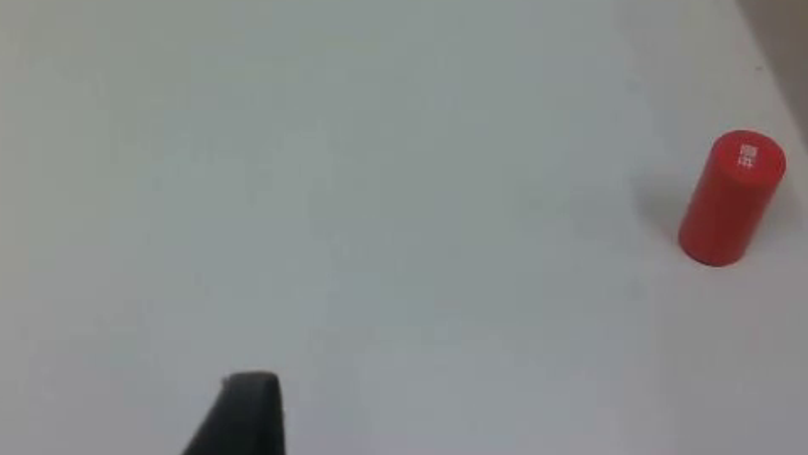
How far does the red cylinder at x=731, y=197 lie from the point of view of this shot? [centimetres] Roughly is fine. 43 centimetres
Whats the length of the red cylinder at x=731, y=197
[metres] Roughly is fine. 0.06 metres
